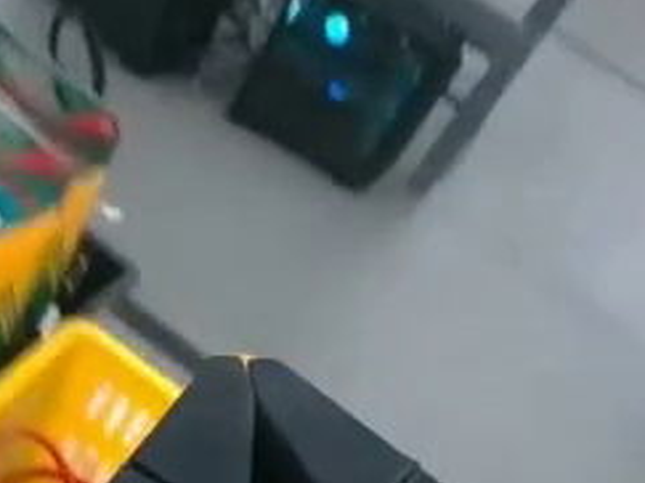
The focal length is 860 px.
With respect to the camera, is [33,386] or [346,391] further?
[346,391]

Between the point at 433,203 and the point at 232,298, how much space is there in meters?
0.975

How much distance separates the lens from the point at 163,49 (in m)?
2.401

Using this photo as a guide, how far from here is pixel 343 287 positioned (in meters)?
2.153

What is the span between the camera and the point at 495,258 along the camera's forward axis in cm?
262.6

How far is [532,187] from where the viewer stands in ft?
10.178

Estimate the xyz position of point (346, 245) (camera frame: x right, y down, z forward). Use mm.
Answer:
(52, 10, 2293)

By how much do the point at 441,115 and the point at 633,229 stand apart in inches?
37.25

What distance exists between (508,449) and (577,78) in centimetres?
253.1

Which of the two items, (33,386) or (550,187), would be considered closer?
(33,386)

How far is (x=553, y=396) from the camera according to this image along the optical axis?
7.386 feet

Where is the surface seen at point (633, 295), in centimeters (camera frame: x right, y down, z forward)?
(94.0, 16.9, 285.2)

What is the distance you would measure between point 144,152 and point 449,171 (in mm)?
1101

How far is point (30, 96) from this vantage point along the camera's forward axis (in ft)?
0.794

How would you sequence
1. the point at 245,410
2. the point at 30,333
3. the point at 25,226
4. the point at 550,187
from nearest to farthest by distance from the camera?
1. the point at 245,410
2. the point at 25,226
3. the point at 30,333
4. the point at 550,187

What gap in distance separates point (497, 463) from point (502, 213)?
1.076m

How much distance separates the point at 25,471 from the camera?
0.859 ft

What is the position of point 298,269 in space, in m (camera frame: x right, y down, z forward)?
(-0.067, 0.068, 2.115)

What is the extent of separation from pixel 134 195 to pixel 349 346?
611 mm

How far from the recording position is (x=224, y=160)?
2.312m

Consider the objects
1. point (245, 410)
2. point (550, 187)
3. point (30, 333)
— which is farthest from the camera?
point (550, 187)

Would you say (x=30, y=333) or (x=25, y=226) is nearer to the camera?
(x=25, y=226)

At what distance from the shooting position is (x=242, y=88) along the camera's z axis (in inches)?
98.15
